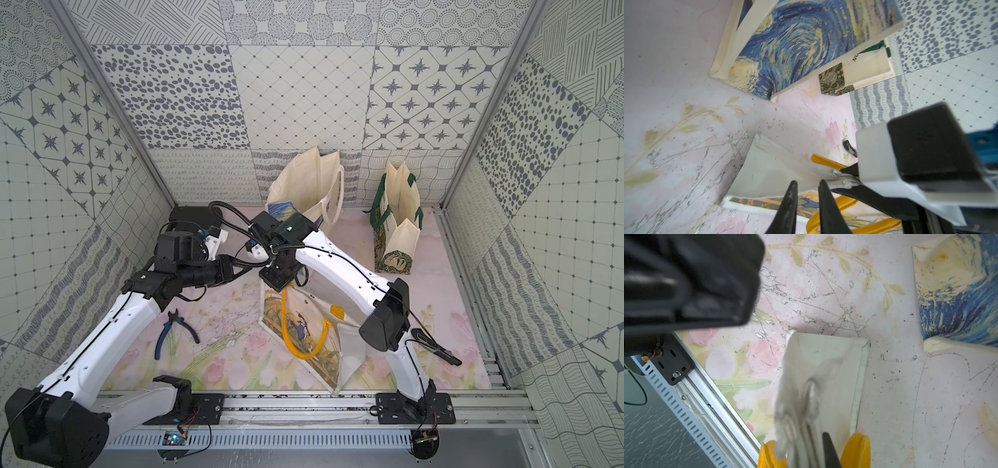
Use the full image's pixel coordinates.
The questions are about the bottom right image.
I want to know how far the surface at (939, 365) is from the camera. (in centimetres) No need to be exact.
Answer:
26 centimetres.
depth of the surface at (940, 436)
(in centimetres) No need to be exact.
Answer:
28 centimetres.
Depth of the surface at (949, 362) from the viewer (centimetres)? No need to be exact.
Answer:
25 centimetres.
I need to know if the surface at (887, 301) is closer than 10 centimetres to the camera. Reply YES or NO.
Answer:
NO.
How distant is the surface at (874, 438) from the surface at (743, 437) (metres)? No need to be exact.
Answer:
0.27 metres.
